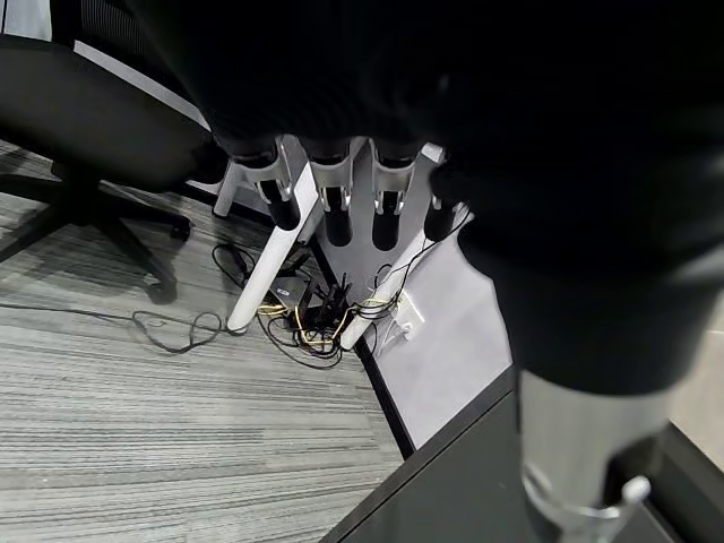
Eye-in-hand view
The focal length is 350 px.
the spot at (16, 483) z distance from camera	49.3 cm
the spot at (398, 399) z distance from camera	98.4 cm
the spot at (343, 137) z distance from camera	7.3 cm
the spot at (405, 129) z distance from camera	6.6 cm
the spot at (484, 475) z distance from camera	28.6 cm
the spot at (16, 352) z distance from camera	61.5 cm
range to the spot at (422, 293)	102.6 cm
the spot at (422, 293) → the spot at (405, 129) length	97.1 cm
